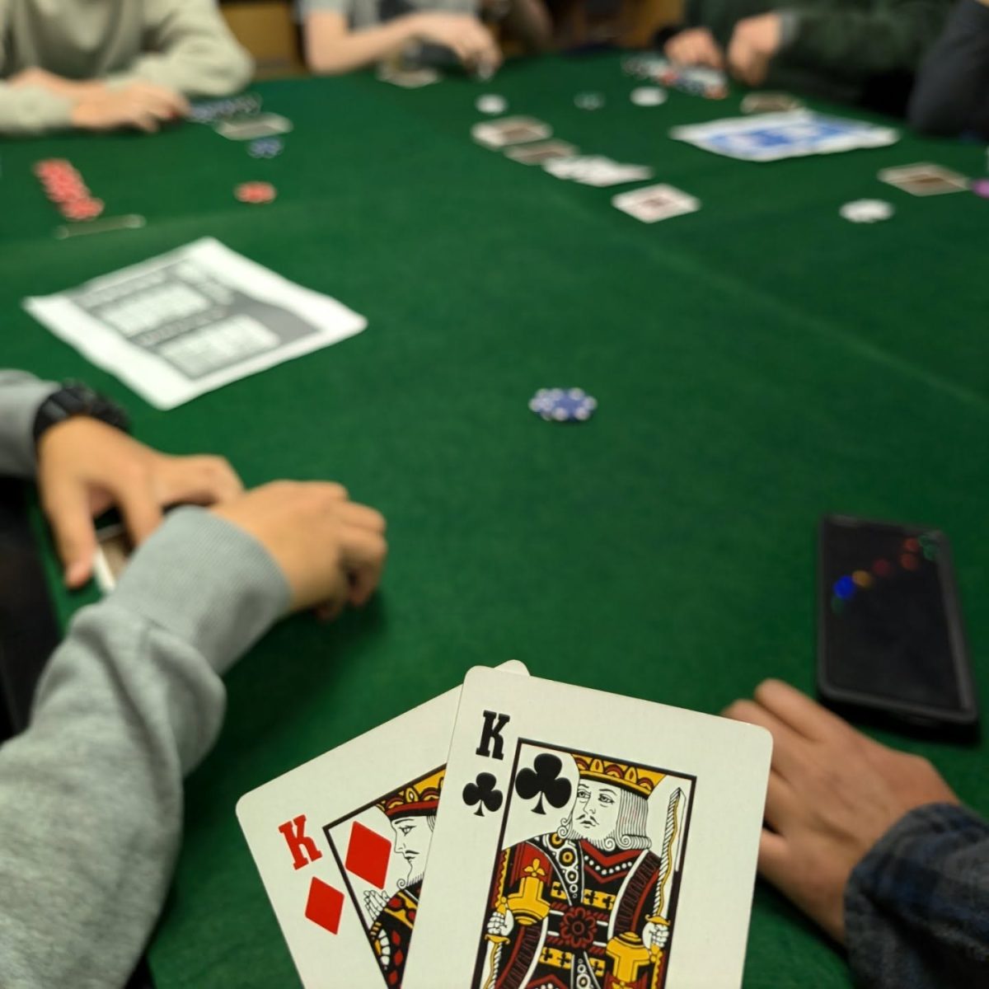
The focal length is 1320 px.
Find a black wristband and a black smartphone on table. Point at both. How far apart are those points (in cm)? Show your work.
Black wristband: at (77, 406), depth ≈ 81.4 cm
Black smartphone on table: at (892, 628), depth ≈ 72.3 cm
Gap across the image ≈ 49.3 cm
Depth gap = 81.4 − 72.3 = 9.1 cm
Total distance = √(gap across the image² + depth gap²) = √(49.3² + 9.1²) = 50.1 cm
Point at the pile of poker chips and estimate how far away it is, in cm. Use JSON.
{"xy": [678, 76], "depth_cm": 159.9}
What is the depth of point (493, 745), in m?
0.575
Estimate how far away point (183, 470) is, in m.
0.792
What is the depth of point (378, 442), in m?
0.860
